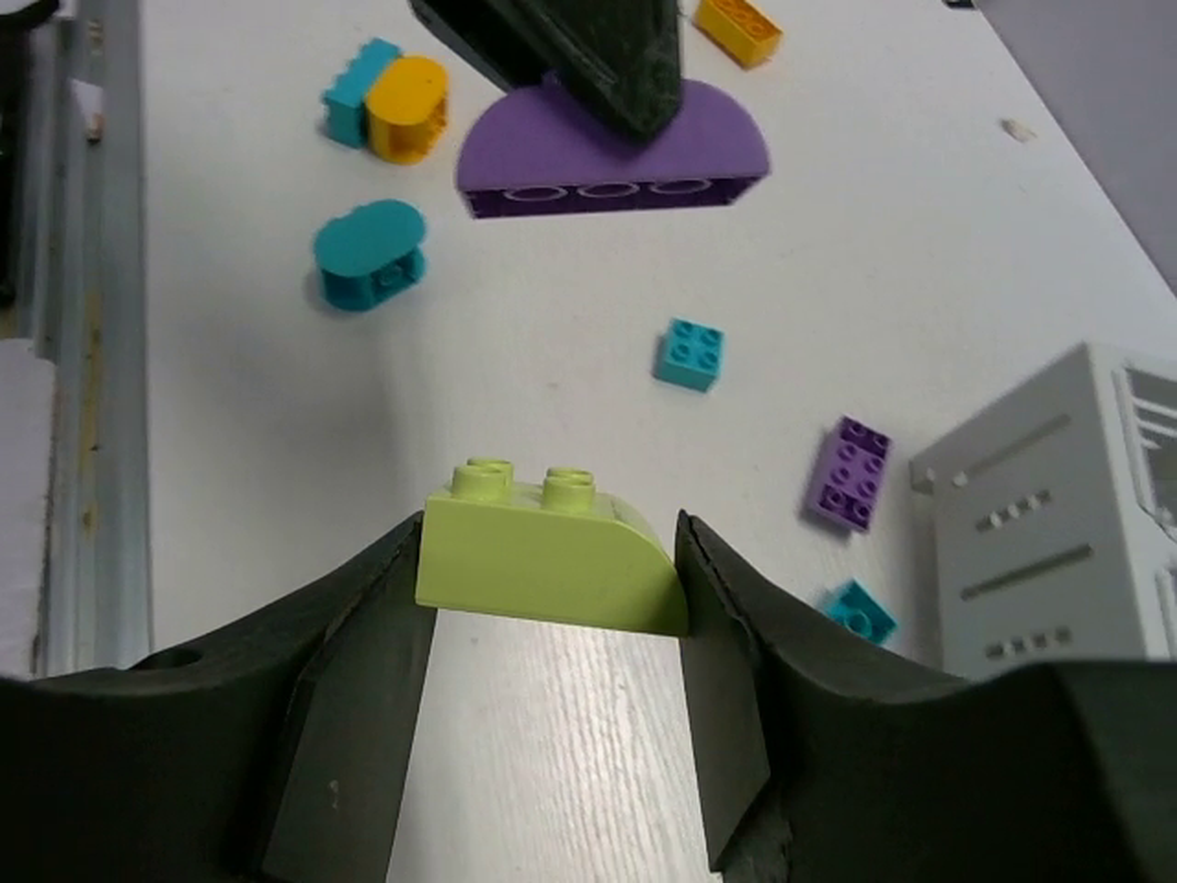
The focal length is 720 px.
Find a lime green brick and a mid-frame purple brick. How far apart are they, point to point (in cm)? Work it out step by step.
Lime green brick: at (558, 550), depth ≈ 12.2 cm
Mid-frame purple brick: at (848, 477), depth ≈ 38.8 cm
Difference across the image ≈ 14.5 cm
Depth difference = 38.8 - 12.2 = 26.6 cm
Distance = sqrt(difference across the image^2 + depth difference^2) = sqrt(14.5^2 + 26.6^2) = 30.3 cm
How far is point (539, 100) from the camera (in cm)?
14.3
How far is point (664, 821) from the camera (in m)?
0.32
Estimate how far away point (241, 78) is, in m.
0.45
